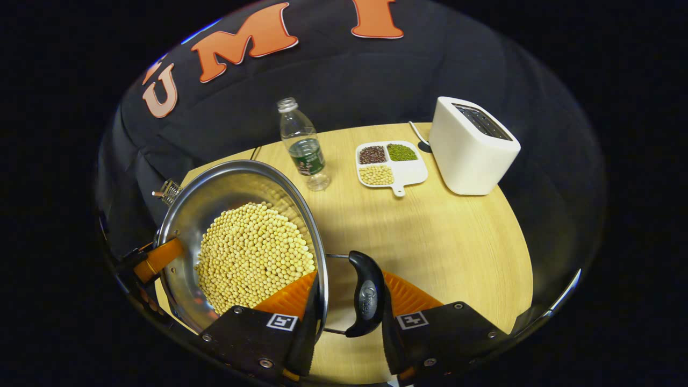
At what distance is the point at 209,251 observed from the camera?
191 mm

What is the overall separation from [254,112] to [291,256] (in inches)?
21.11

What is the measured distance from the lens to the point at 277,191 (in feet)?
0.613

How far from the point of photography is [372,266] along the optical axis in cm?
12.3

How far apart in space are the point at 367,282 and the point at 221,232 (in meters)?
0.225

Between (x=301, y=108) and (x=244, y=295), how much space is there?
0.545 meters

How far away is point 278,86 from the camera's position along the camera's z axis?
37.7 cm

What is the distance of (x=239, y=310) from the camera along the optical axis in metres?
0.062

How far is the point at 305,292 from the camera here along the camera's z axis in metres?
0.107

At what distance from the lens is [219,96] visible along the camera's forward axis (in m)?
0.371

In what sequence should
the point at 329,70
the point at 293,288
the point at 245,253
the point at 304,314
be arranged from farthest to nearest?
the point at 329,70 → the point at 245,253 → the point at 293,288 → the point at 304,314

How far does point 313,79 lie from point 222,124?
395 millimetres

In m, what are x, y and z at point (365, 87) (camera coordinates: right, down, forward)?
(0.058, -0.352, 0.388)

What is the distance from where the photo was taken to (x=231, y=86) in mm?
351

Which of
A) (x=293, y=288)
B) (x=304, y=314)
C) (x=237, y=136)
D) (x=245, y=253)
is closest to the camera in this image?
(x=304, y=314)

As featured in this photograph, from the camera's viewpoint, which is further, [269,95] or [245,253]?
[269,95]

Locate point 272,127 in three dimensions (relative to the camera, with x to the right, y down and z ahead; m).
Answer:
(-0.250, -0.274, 0.509)

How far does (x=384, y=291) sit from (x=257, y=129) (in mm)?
635

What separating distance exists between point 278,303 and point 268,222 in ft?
0.454

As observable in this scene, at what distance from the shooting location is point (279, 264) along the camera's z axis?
17.6cm

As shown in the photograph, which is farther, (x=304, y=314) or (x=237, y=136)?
(x=237, y=136)

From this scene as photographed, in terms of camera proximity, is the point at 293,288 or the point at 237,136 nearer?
the point at 293,288

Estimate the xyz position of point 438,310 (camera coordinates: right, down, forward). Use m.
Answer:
(0.052, 0.072, 0.065)
